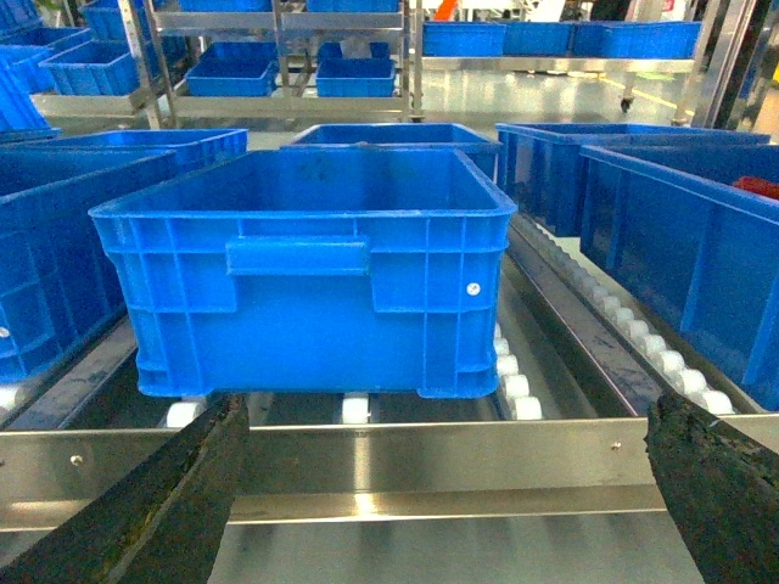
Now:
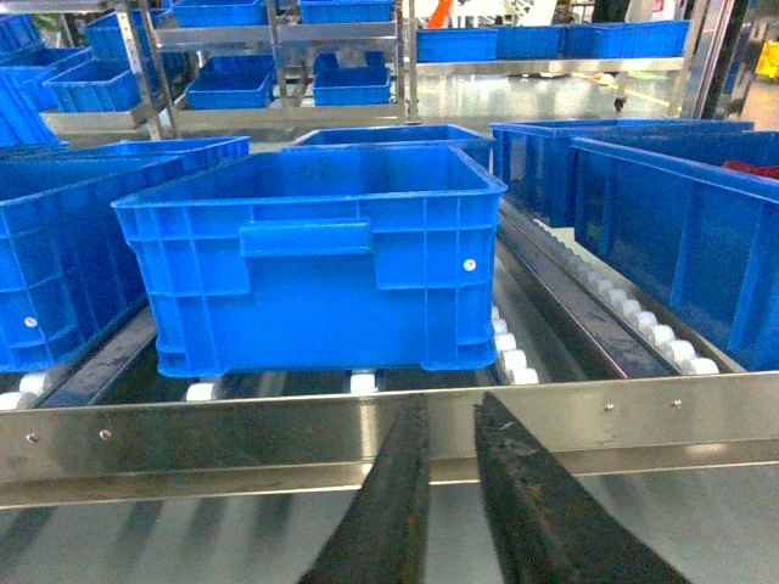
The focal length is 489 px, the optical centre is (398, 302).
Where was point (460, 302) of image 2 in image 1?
[462, 328]
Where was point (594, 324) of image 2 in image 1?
[601, 350]
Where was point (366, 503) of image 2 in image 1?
on the gripper
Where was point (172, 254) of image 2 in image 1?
[153, 268]
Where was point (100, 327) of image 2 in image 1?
[79, 336]
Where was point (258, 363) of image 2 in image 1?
[245, 383]
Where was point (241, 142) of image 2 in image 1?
[239, 135]
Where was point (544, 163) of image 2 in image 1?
[551, 169]
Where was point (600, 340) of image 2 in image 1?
[608, 369]
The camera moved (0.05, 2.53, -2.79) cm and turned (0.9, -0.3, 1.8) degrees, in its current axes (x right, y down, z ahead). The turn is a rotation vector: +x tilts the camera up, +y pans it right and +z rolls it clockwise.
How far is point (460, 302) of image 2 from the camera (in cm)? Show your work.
Match in image 1: (462, 328)
Lens distortion: small
Corrected for the turn = (462, 328) rotated by (-0.9, 0.3, -1.8) degrees = (466, 334)
Parallax in y = 334 - 302 = 32 px
Pixels from centre = 334 - 302 = 32 px
Depth = (focal length * move down - pixels from centre * move ahead) / parallax = (489 * 2.53 - 32 * (-2.79)) / 32 = (1237.17 - (-89.28)) / 32 = 1326.45 / 32 = 41.5 cm
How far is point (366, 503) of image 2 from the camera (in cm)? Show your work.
Match in image 1: it moves with the camera, so can't triangulate
Depth by eye ~ 6.8 cm
